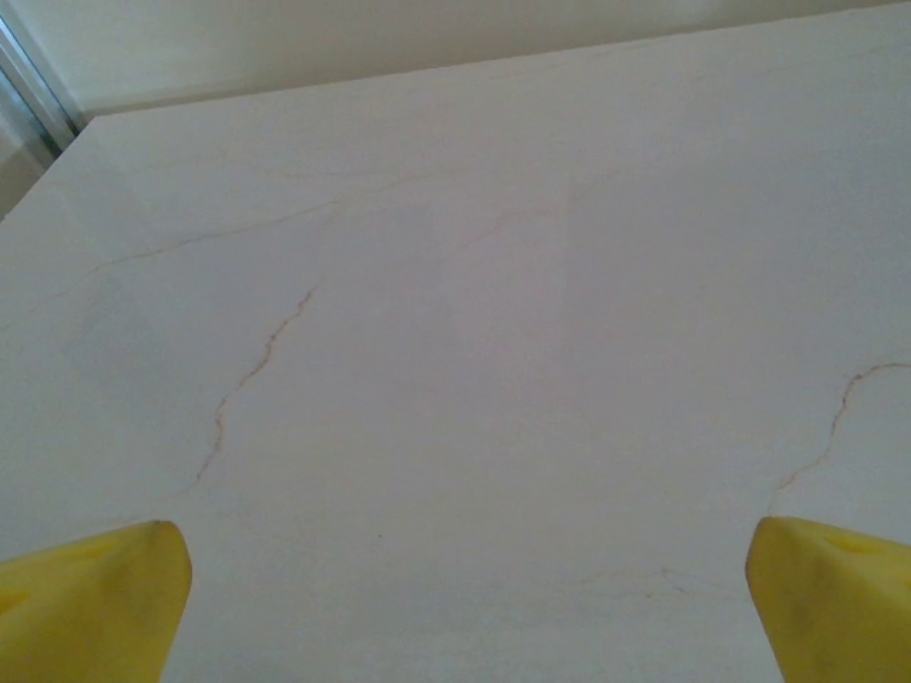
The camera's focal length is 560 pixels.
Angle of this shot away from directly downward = 42°
